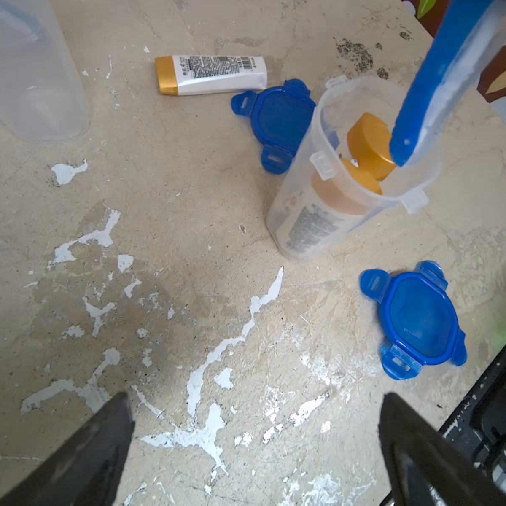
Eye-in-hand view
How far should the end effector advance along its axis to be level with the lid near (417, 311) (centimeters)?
About 16.6 centimeters, forward only.
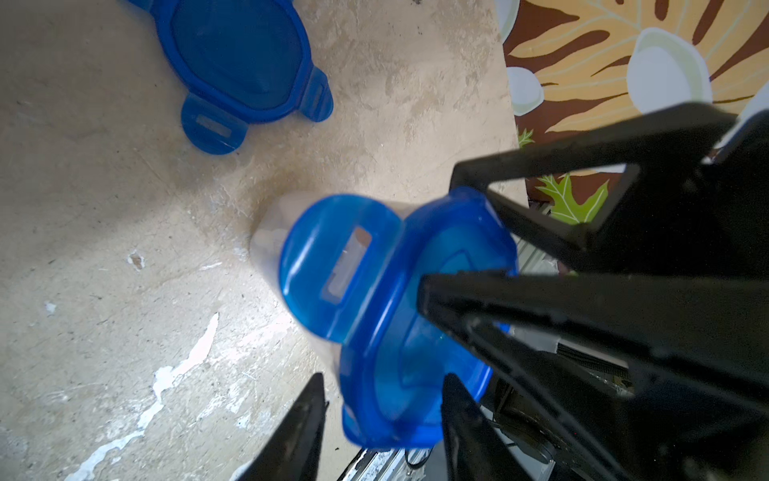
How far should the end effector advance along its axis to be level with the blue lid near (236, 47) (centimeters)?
About 13.4 centimeters, forward only.
